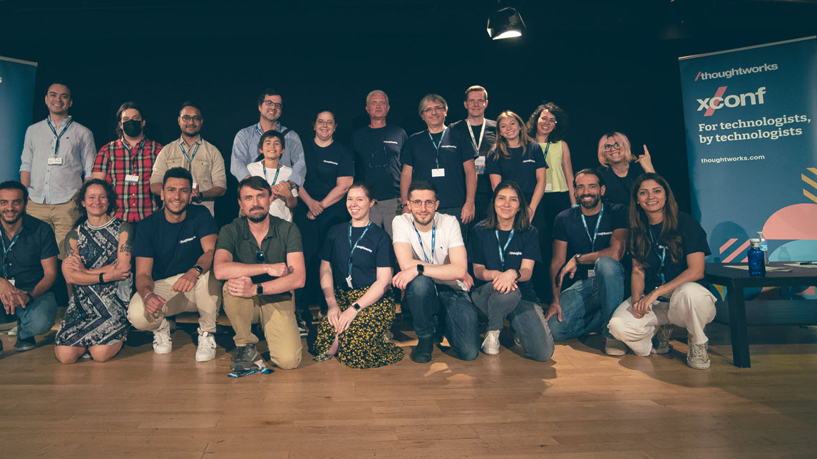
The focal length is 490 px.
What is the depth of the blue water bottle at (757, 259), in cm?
285.4
